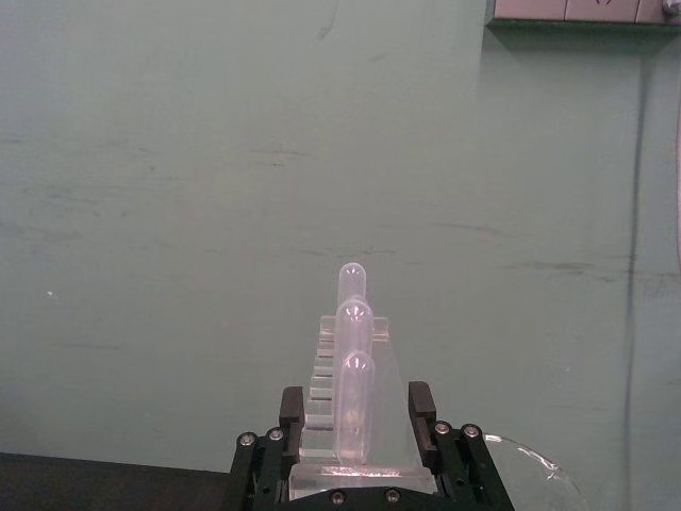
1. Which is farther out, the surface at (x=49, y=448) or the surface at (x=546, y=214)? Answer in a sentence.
It would be the surface at (x=49, y=448).
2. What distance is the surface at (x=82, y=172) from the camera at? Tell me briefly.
60.3 centimeters or so.
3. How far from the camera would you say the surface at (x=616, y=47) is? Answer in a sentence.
It's about 54.3 centimeters away.
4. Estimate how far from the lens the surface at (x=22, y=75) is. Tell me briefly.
About 57.5 centimeters.
